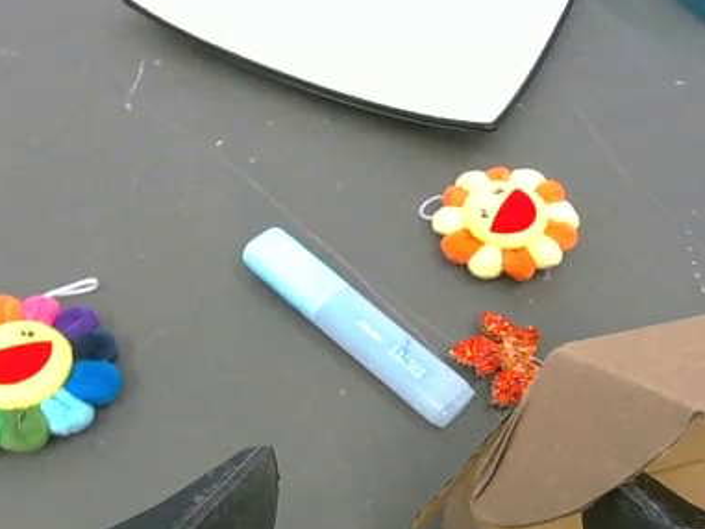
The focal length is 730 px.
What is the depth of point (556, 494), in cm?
14.3
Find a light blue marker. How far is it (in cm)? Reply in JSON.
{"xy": [276, 258], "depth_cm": 31.1}
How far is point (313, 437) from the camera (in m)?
0.289
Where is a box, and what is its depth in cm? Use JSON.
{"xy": [700, 411], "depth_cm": 11.3}
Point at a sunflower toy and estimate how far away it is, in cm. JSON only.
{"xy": [23, 370], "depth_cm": 26.8}
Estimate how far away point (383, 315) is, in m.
0.308
